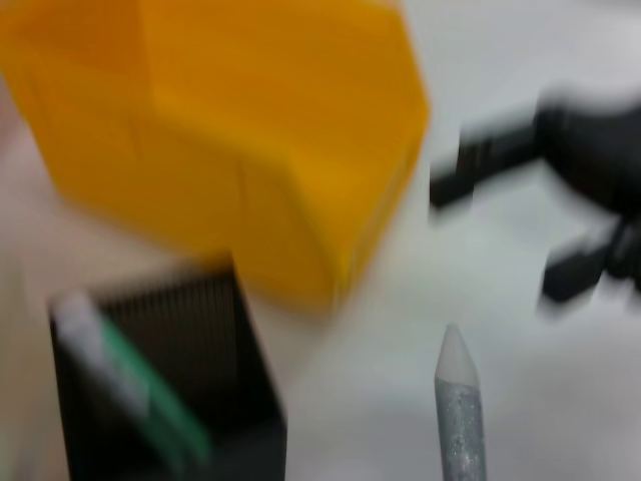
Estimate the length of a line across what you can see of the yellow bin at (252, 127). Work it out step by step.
True span ≈ 22.7 cm
Edge pixels: (43, 154), (417, 154)
Span in the image = 417 - 43 = 374 px
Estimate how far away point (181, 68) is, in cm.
44.0
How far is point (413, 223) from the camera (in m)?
0.40
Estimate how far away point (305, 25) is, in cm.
37.9
